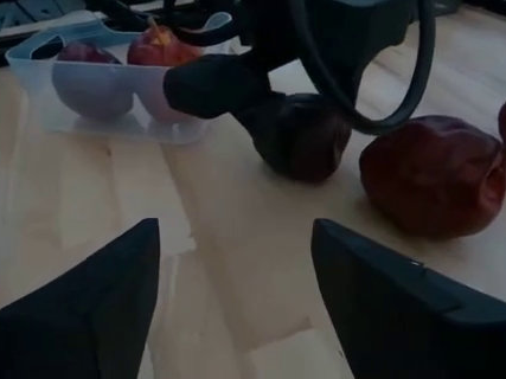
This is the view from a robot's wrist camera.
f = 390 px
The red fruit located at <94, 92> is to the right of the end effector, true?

no

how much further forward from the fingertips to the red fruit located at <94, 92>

25.1 centimetres.

